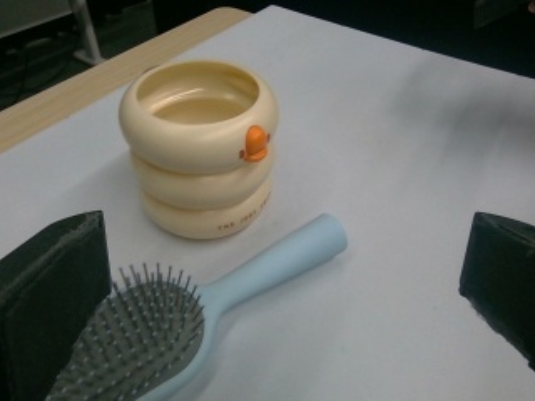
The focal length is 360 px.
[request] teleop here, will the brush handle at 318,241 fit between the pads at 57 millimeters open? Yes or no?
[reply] yes
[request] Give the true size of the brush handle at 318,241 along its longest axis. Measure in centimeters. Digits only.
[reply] 10.6
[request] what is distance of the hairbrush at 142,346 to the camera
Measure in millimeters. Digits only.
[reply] 193
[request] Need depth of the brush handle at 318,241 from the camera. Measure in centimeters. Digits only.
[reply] 24.9
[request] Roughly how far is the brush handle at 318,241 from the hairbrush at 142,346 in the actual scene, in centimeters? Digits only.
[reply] 12.8
